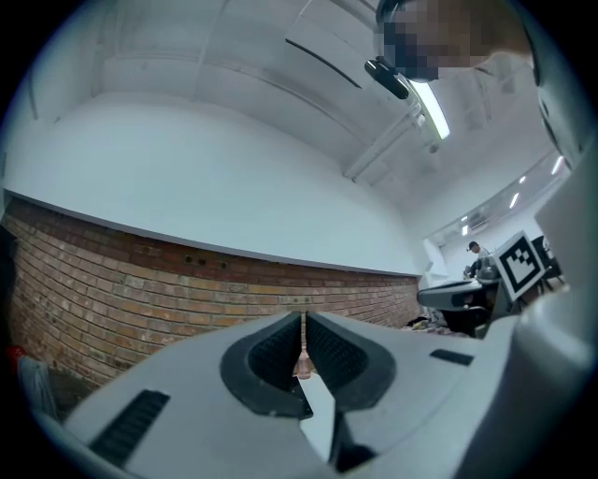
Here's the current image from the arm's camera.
From where the camera is, is the surface at (183,176) the more distant one compared to the surface at (329,284)? Return a boolean.
False
What's the camera depth reading for the surface at (268,124)? Tell me briefly.
Somewhere near 146.1 centimetres.
Of the two, the surface at (329,339) and the surface at (398,144), which one is farther back? Answer in a sentence.
It would be the surface at (398,144).
What distance separates the surface at (333,261) from the surface at (398,144)? Tell me briefly.
176.3 centimetres or so.
please estimate depth for the surface at (333,261)
Answer in a sentence.
It's about 97.7 centimetres away.
how far away is the surface at (425,205) from the camera in this shot
Tell me briefly.
Roughly 220.8 centimetres from the viewpoint.
Tell me the distance between the surface at (329,339) and the surface at (268,124). Answer in a sentence.
The distance is about 210.3 centimetres.
